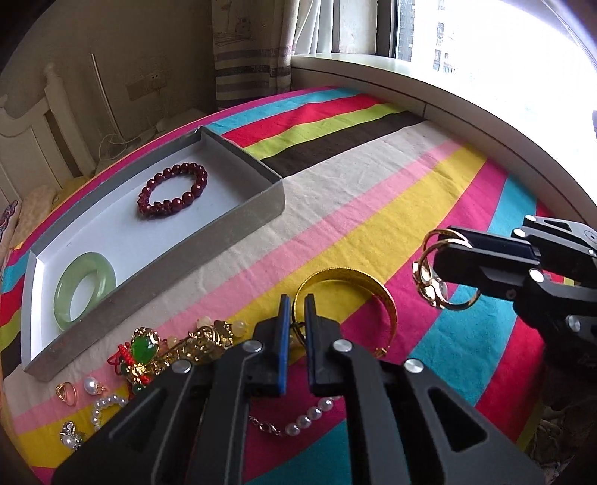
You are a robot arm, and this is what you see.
- Between point (363, 367) and point (356, 130), what's closest to the camera?
(A) point (356, 130)
(B) point (363, 367)
- B
- Is it point (292, 397) or point (303, 92) that's closer to the camera?
(A) point (303, 92)
(B) point (292, 397)
- B
- Find the depth of point (403, 91).
(A) 3 cm
(B) 33 cm
(C) 15 cm
(D) 7 cm
- B
- Please report the distance between the lens and point (332, 218).
(A) 4 cm
(B) 9 cm
(C) 18 cm
- C
